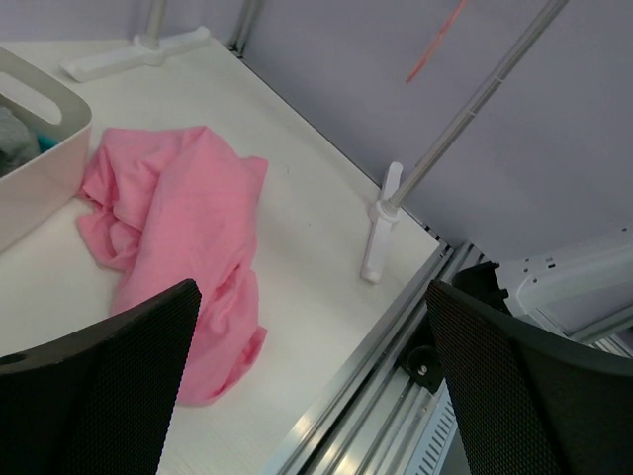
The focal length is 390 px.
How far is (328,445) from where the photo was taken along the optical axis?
1.421 feet

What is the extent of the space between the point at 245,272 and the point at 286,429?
0.184m

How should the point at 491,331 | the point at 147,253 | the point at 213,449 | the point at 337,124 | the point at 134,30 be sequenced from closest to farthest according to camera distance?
the point at 491,331
the point at 213,449
the point at 147,253
the point at 134,30
the point at 337,124

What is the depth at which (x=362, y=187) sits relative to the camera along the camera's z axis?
0.789 m

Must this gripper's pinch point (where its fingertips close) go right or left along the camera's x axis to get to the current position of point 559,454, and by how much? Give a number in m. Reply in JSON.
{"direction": "right", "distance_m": 0.047}

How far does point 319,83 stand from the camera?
89.0cm

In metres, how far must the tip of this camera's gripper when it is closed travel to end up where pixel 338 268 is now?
0.465

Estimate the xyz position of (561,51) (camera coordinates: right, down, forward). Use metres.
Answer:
(0.400, -0.311, 0.626)

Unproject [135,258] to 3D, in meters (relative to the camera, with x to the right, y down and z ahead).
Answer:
(-0.204, 0.020, 0.431)

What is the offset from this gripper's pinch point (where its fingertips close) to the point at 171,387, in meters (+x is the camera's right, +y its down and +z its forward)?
(-0.045, 0.028, -0.026)

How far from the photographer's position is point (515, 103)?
0.692 meters

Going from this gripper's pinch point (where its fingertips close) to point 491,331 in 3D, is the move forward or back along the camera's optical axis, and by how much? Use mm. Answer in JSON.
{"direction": "back", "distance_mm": 51}

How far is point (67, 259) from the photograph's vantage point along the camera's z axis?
42.5 cm

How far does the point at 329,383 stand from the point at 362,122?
0.599 metres

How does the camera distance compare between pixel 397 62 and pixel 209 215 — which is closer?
pixel 209 215

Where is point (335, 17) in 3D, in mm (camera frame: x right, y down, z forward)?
(37, -472, 808)

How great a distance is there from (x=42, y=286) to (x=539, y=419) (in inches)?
18.10

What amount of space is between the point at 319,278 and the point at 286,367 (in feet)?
0.511

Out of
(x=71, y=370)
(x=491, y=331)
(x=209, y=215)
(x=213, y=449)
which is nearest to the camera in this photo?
(x=71, y=370)

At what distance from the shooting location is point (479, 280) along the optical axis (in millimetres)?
522

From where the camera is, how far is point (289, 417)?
16.95 inches

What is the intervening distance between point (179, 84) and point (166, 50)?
82mm

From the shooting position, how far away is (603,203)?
681 mm

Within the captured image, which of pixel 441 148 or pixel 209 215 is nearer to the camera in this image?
pixel 209 215

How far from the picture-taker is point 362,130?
0.879 m

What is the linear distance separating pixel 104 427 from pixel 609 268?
0.516m

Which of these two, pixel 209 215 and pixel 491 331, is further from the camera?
pixel 209 215
